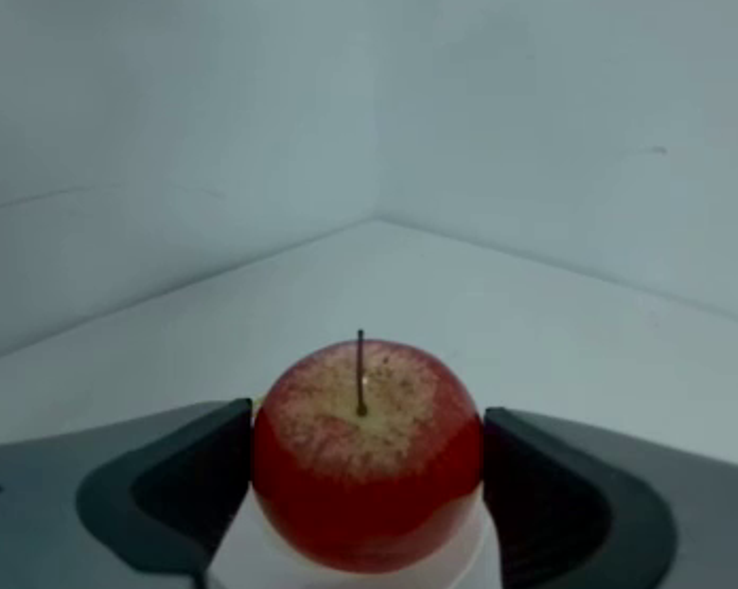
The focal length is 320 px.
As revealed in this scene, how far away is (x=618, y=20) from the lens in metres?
0.195

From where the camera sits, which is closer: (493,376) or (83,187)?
(493,376)

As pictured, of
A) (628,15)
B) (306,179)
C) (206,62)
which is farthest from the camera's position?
(306,179)

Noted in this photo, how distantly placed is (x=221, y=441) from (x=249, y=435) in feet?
0.042

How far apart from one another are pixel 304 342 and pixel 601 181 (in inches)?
13.68

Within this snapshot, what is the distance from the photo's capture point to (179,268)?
1.272ft

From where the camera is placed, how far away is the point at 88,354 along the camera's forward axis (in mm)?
273

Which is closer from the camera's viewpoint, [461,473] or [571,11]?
[461,473]

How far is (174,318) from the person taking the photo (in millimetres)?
330

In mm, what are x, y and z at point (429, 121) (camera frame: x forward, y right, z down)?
(415, 89, -247)

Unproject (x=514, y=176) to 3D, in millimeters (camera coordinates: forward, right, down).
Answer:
(359, 182, -142)

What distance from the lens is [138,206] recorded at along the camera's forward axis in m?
0.325

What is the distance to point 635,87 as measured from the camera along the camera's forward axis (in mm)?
218

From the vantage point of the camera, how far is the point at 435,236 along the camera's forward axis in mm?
480

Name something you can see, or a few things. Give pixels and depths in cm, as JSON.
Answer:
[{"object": "apple", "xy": [367, 454], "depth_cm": 6.7}]

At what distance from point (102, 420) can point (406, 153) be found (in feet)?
1.640

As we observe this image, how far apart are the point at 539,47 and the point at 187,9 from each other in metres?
0.417

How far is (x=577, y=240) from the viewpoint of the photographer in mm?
332
